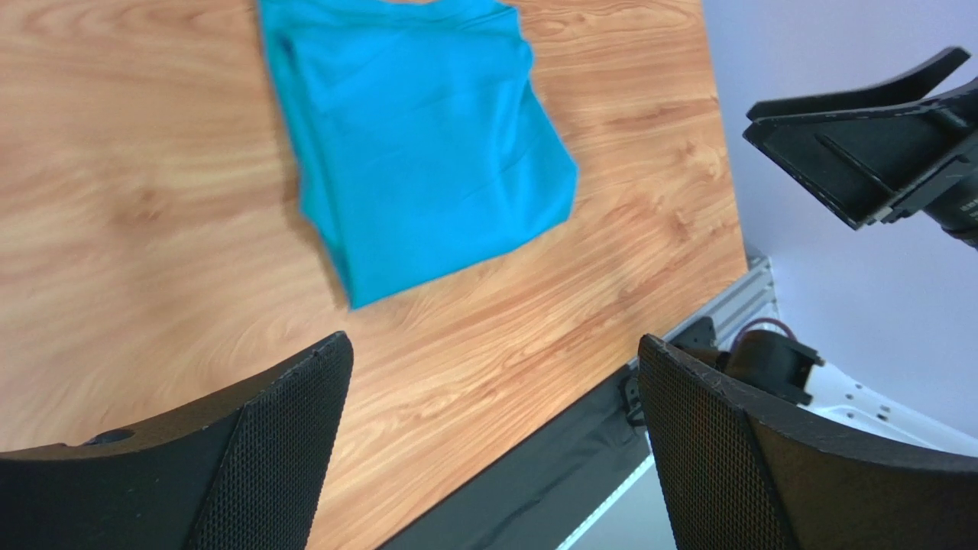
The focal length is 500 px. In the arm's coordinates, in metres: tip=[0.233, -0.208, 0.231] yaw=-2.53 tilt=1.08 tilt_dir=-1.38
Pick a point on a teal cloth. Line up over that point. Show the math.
Teal cloth: pixel (439, 170)
Where the gripper would land: (285, 321)
Gap right in the picture ≈ 0.099 m
Gap up in the picture ≈ 0.114 m
Picture right, in the arm's axes = (cos(yaw), sin(yaw)) = (cos(-2.53), sin(-2.53)) = (-0.819, -0.574)
Picture up, in the arm's axes = (-sin(yaw), cos(yaw)) = (0.574, -0.819)
Move = gap right * picture right + gap up * picture up = 0.099 * (-0.819, -0.574) + 0.114 * (0.574, -0.819) = (-0.016, -0.150) m
Target = tip + move = (0.233, -0.208) + (-0.016, -0.150) = (0.217, -0.358) m
Distance to move = sqrt((-0.016)^2 + (-0.150)^2) = 0.151 m
Already lined up (within 0.02 m)? 0.151 >= 0.02, so no
